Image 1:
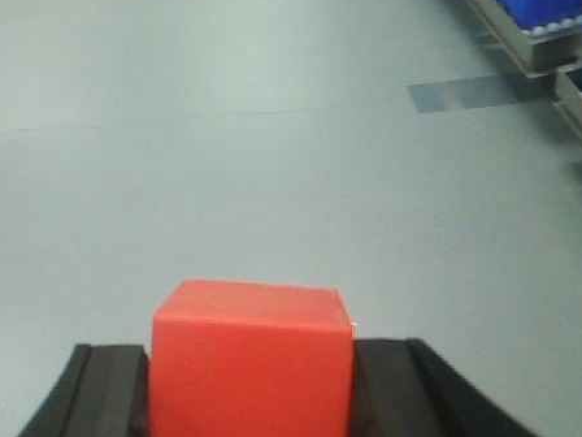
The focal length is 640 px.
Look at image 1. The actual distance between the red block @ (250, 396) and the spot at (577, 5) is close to 175 centimeters.
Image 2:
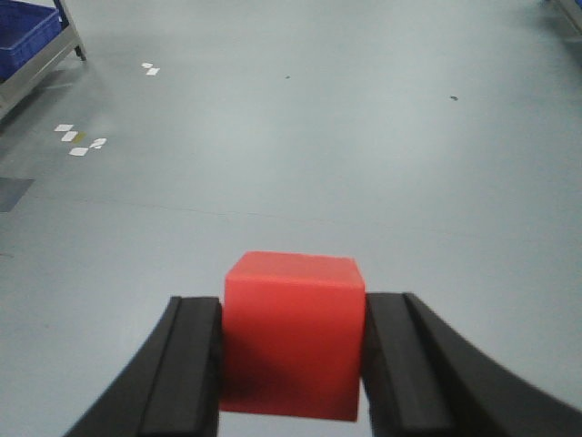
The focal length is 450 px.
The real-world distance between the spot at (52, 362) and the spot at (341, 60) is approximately 165 centimeters.
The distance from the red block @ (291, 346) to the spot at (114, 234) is 144 centimeters.
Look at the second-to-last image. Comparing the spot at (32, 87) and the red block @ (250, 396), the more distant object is the spot at (32, 87).
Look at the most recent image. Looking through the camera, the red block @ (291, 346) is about 12 centimeters away.
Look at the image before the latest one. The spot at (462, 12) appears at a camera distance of 212 centimeters.
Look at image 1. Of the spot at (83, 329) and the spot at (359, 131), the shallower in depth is the spot at (83, 329).
